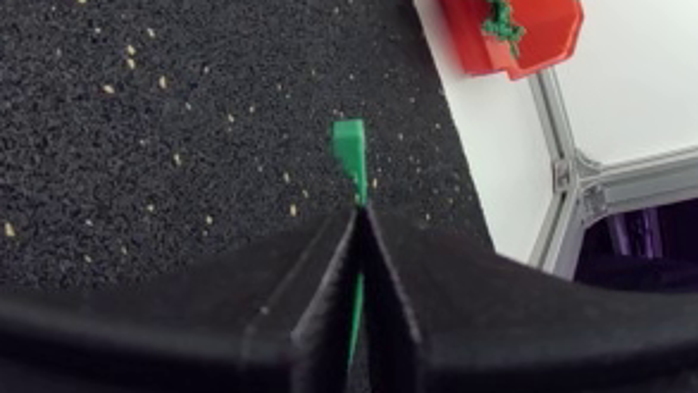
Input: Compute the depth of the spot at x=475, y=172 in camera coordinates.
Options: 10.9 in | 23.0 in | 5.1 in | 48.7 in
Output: 23.0 in
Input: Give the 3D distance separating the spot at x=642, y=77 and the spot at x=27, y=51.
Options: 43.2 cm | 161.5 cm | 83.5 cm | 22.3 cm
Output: 83.5 cm
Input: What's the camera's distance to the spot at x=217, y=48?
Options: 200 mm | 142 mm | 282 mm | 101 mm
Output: 282 mm
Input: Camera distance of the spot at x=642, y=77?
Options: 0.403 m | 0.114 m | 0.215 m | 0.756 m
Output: 0.756 m
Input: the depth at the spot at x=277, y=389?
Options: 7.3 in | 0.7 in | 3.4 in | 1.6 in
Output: 1.6 in
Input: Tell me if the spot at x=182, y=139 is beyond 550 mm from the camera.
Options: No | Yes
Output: No
